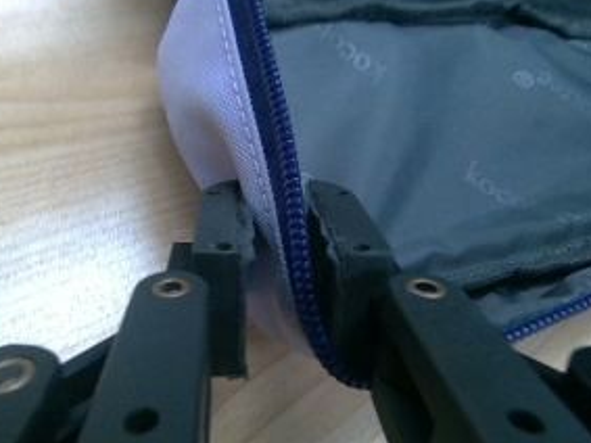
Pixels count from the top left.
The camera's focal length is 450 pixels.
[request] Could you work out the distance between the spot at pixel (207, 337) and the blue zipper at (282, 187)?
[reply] ~3.7cm
